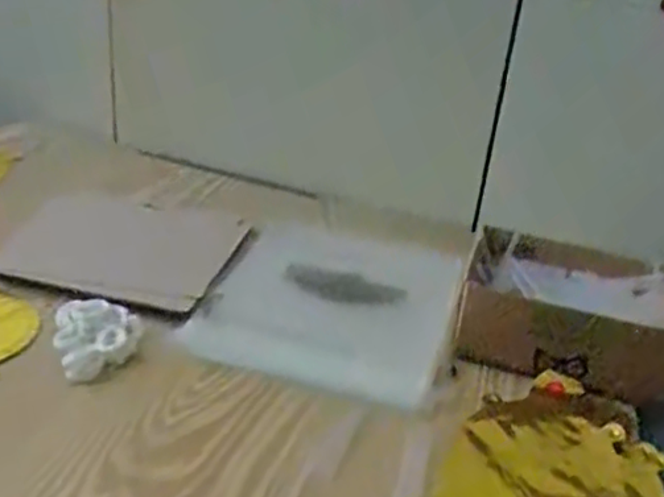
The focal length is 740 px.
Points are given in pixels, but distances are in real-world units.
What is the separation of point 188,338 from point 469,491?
0.870ft

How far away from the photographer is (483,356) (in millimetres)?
615

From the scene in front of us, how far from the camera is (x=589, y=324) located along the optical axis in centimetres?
58.8

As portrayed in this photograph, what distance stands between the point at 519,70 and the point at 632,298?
0.291 meters

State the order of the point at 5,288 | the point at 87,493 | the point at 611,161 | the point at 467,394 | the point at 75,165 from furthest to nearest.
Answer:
the point at 75,165 > the point at 611,161 > the point at 5,288 > the point at 467,394 > the point at 87,493

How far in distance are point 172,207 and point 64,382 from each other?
31.2 cm

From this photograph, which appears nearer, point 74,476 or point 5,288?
point 74,476

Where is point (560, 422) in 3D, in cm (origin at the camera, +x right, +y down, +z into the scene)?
(17.5, 13.3, 56.2)

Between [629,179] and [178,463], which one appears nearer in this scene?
[178,463]

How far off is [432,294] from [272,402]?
0.672 feet

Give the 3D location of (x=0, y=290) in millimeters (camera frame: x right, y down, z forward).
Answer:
(-295, 37, 673)

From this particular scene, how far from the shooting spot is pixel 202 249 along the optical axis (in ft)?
2.953

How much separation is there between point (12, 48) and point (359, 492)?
0.520 metres

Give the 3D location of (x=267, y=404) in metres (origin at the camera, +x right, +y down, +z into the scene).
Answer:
(-0.048, 0.116, 0.557)

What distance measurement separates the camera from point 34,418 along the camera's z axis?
20.70 inches

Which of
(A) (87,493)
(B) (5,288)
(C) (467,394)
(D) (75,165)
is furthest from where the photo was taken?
(D) (75,165)

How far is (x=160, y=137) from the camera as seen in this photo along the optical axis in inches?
38.71

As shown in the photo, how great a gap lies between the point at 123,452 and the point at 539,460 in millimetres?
286

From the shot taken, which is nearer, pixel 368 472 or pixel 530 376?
pixel 368 472

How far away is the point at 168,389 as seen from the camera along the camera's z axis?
562mm

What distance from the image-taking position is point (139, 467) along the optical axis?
491 mm

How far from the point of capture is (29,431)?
0.516 m

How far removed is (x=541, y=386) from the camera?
1.950 ft
